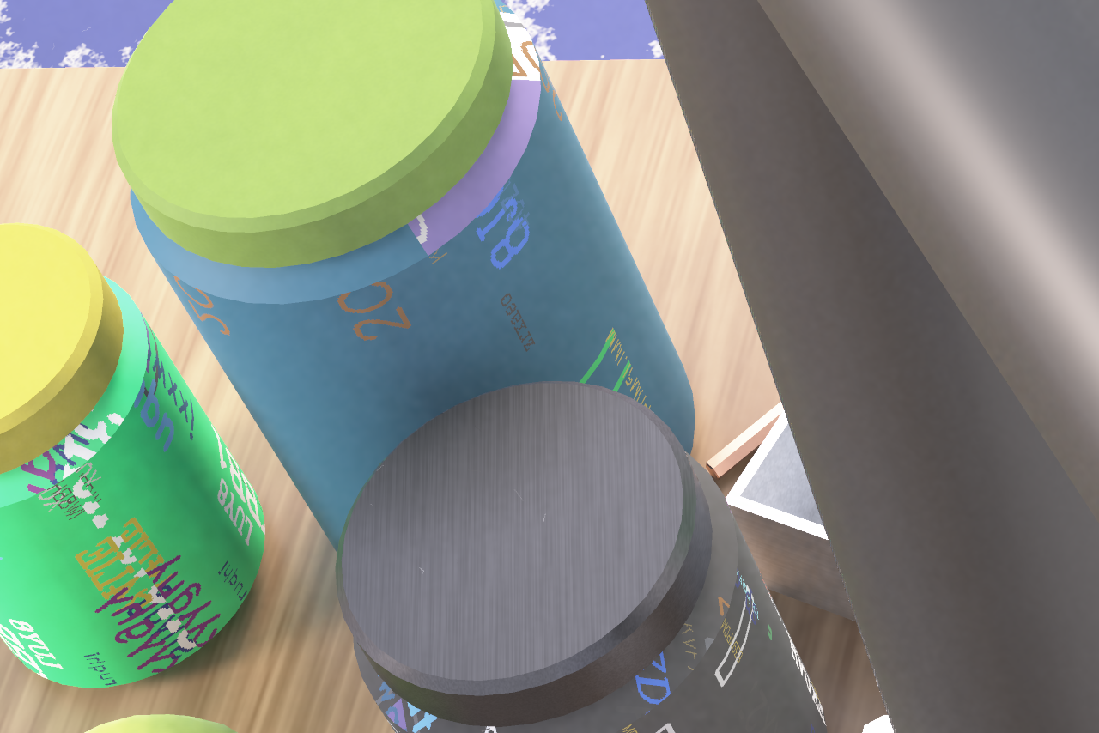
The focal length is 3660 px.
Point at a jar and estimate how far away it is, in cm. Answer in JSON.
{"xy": [561, 579], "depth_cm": 68.2}
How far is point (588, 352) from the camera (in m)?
0.757
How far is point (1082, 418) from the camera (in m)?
0.355
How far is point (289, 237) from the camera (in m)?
0.704
